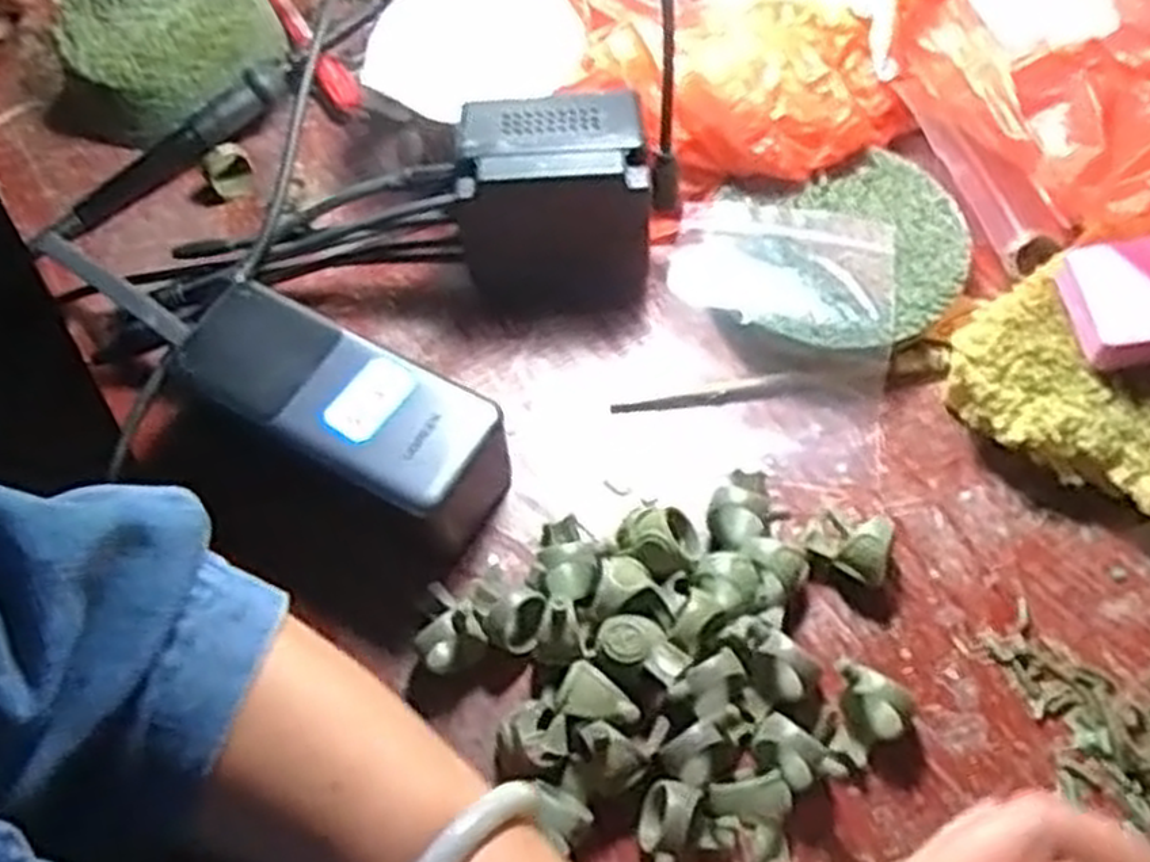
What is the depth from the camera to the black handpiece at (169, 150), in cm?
50.7
